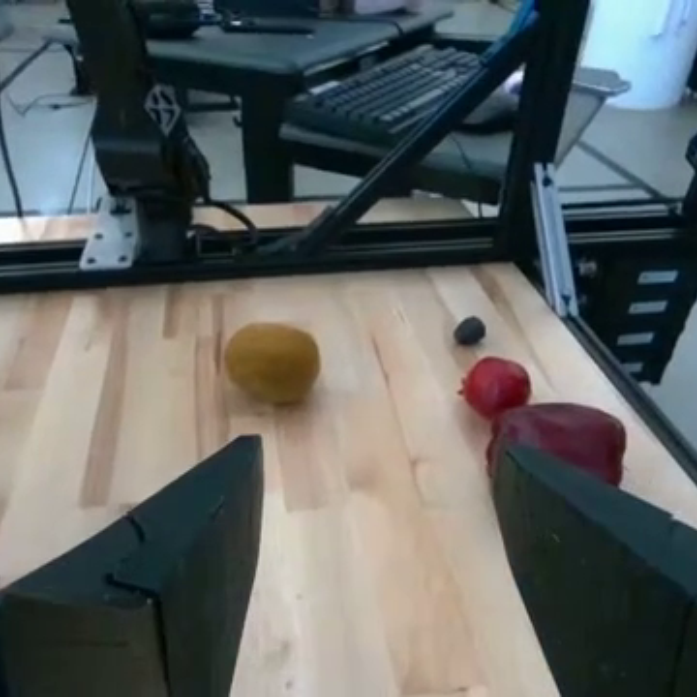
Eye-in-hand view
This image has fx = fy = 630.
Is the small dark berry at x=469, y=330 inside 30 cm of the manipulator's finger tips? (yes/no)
No
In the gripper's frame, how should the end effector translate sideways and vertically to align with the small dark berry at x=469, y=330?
Right 11.4 cm / down 11.0 cm
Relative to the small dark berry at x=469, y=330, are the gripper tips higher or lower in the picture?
Lower
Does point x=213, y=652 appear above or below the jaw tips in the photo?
Below
